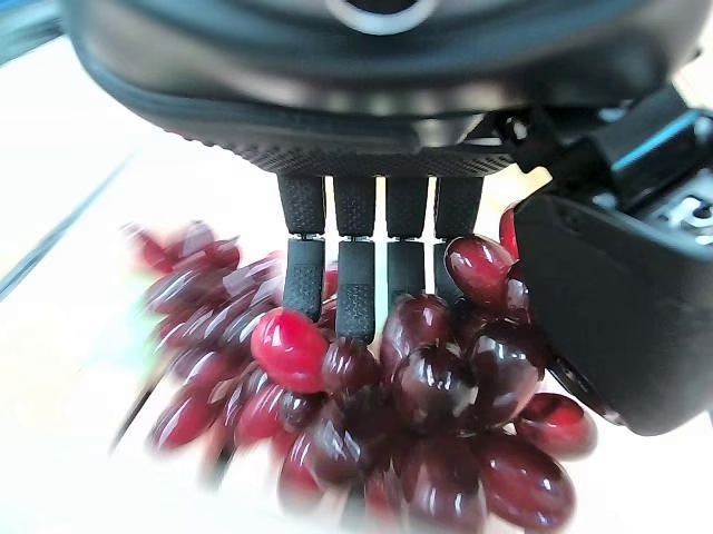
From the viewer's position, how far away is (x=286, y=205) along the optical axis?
0.117 m

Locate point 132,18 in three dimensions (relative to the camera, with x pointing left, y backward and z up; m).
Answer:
(0.031, -0.044, 0.034)

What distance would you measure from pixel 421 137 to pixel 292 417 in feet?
0.271

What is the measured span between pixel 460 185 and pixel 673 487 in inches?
4.59

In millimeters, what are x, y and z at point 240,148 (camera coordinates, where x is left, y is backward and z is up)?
(27, -70, 27)

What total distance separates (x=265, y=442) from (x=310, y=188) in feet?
0.268

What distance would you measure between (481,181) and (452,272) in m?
0.030

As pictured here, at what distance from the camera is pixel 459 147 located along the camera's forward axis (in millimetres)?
70

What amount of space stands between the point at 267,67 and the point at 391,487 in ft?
0.308

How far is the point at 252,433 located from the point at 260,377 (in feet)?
0.056

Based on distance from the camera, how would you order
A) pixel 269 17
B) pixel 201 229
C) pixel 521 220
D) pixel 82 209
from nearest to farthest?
pixel 269 17 < pixel 521 220 < pixel 201 229 < pixel 82 209

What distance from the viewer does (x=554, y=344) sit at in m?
0.074

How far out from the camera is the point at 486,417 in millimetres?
85

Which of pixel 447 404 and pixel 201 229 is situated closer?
pixel 447 404

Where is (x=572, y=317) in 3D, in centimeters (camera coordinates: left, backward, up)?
(-3.9, -6.7, -0.8)

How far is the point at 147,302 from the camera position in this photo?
135 millimetres

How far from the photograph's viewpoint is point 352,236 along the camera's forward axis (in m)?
0.123

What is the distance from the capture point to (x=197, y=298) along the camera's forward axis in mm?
137

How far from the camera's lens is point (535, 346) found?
0.266 feet

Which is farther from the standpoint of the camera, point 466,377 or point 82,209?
point 82,209

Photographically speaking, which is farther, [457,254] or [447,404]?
[457,254]

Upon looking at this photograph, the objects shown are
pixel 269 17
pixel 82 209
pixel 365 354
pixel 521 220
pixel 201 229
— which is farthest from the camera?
pixel 82 209

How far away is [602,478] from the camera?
113 mm
